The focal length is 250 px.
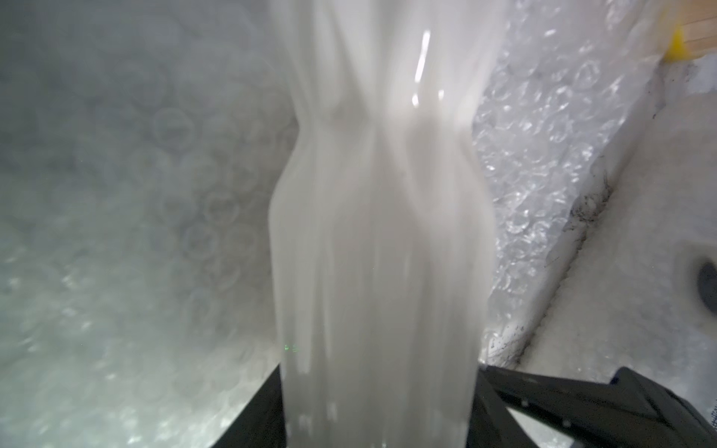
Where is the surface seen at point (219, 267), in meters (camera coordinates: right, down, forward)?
(-0.052, 0.014, 0.091)

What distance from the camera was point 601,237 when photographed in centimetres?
20.3

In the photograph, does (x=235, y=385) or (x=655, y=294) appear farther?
(x=655, y=294)

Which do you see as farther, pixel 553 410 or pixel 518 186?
pixel 518 186

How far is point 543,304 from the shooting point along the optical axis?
222mm

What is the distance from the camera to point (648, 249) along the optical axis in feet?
0.577

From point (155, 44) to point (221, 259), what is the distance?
6.2cm

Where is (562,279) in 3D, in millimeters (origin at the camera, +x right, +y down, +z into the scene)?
(179, 44, 226)

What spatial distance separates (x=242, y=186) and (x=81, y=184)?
40mm

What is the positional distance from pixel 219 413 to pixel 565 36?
24.9 cm

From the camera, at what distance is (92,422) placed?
0.278 feet

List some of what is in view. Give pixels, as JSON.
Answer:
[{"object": "vase", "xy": [379, 232]}]

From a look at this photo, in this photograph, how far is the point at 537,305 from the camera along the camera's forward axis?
21.8cm

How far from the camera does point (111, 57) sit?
2.55 inches

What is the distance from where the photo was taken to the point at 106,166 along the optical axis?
0.070 metres

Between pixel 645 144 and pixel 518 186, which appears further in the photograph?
pixel 645 144

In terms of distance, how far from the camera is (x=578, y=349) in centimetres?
18.5
